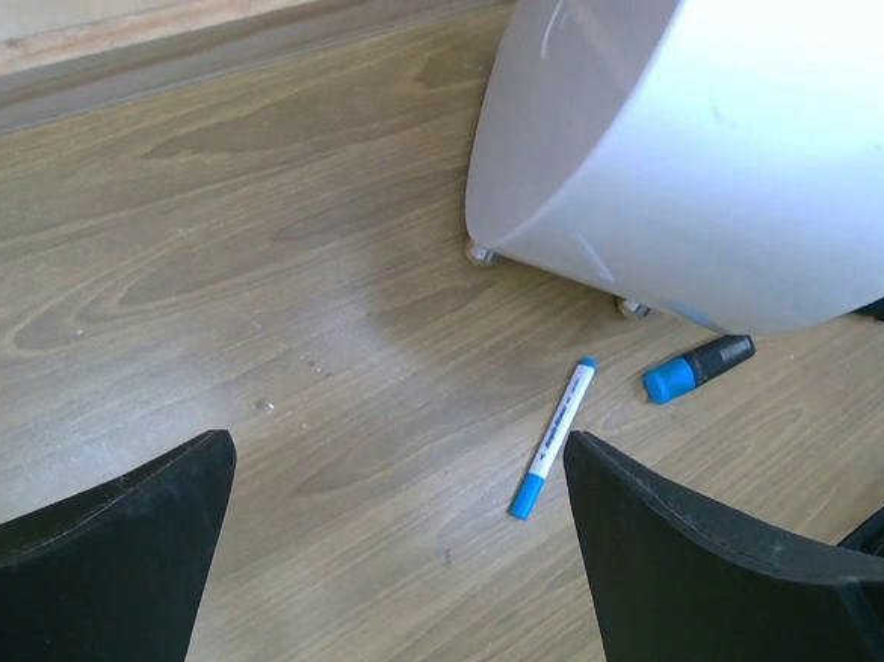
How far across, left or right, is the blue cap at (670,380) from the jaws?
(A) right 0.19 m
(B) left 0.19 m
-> (A)
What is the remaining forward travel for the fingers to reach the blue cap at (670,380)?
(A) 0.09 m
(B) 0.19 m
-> (B)
